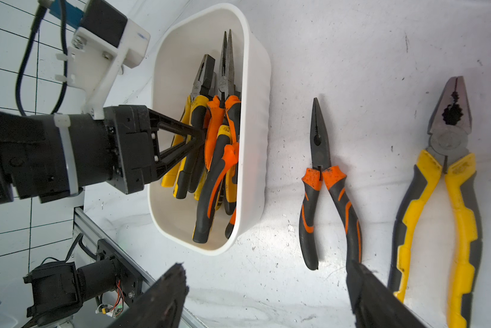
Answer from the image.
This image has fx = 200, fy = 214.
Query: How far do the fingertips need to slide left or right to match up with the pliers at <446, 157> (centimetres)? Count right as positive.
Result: +13.0
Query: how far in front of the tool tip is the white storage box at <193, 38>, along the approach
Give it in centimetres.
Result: 23.3
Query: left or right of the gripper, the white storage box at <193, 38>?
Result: left
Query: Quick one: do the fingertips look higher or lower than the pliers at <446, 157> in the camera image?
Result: lower
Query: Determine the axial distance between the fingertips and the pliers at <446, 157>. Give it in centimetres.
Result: 7.1
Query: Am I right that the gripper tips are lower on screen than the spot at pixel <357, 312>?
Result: no
